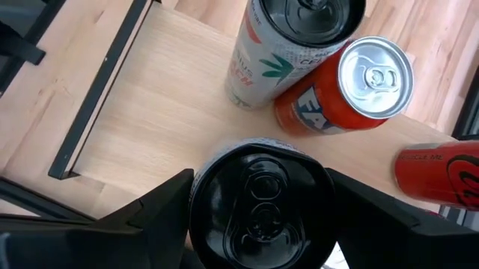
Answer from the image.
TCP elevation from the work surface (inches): 5.8
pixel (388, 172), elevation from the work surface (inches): 0.0
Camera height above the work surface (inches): 10.1
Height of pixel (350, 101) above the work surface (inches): 4.8
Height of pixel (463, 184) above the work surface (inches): 3.2
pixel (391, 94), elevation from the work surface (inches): 4.8
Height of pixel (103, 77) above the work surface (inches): 1.3
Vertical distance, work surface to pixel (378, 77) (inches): 4.8
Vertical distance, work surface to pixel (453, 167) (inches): 2.9
